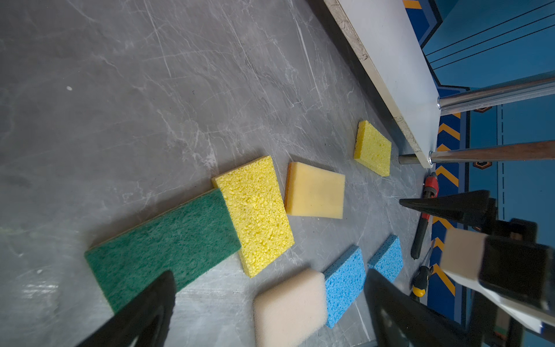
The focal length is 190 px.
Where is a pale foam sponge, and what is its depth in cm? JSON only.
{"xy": [290, 307], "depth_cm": 25.0}
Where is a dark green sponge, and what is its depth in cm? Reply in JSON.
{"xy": [188, 239], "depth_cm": 18.5}
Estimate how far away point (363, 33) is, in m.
0.294
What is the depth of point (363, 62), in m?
0.314
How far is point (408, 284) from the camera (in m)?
0.521
